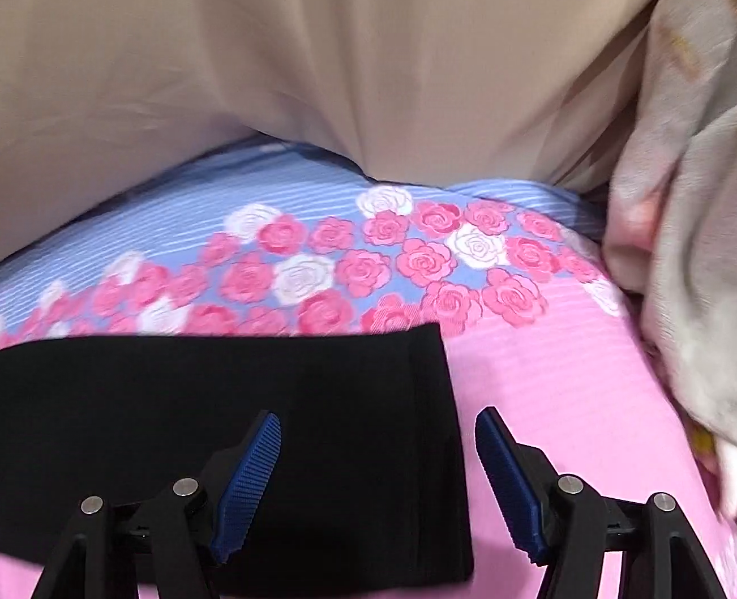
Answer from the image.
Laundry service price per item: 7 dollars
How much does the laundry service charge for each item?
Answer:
The laundry service charges 7 dollars per item.
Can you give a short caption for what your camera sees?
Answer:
Gripper above black fabric on floral bedding
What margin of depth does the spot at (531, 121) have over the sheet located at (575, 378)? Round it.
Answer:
4 centimetres.
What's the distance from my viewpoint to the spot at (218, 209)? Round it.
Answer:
25 centimetres.
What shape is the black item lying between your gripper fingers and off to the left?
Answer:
Roughly rectangular
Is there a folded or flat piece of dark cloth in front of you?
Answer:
Yes, there is.
